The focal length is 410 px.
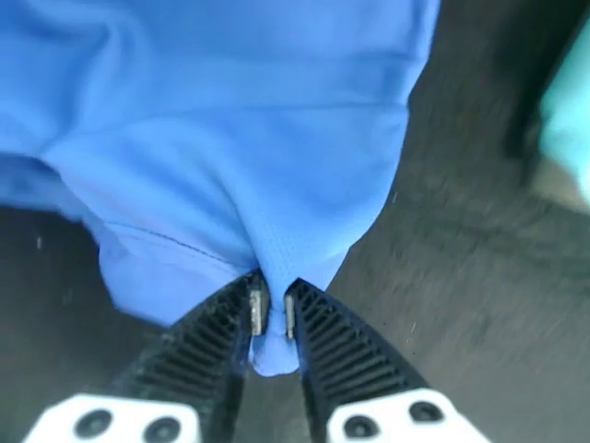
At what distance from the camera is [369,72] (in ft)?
0.591

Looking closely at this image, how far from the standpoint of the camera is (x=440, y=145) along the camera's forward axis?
0.207 metres

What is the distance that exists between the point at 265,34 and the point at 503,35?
108 millimetres

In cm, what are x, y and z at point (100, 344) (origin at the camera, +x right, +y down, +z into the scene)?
(-12.2, 7.3, 24.9)

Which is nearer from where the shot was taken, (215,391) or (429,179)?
(215,391)

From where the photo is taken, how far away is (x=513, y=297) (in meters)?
0.239

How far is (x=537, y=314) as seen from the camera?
24.3 cm

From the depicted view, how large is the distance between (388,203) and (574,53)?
0.101 m

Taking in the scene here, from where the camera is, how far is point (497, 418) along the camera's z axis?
273 millimetres

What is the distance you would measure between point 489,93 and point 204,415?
188 millimetres

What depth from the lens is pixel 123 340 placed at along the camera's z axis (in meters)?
0.248

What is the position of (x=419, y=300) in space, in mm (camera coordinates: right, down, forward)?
(66, 45, 239)

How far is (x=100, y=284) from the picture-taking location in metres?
0.234

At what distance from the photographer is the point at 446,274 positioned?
233 millimetres

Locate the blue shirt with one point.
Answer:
(230, 120)

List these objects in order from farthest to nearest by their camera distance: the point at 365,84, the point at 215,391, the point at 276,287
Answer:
1. the point at 365,84
2. the point at 276,287
3. the point at 215,391

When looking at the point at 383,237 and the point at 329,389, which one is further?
the point at 383,237

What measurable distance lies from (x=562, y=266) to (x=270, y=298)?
18.4 centimetres
